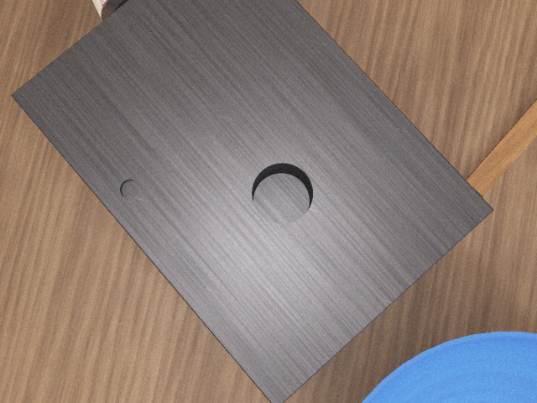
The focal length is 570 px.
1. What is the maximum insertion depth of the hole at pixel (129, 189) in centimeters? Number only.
0.3
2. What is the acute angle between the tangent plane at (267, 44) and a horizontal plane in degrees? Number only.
0
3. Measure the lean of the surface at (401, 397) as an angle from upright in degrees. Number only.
48
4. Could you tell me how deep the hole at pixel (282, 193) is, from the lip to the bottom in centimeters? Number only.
2.6
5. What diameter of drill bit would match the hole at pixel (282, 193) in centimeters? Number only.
3.0
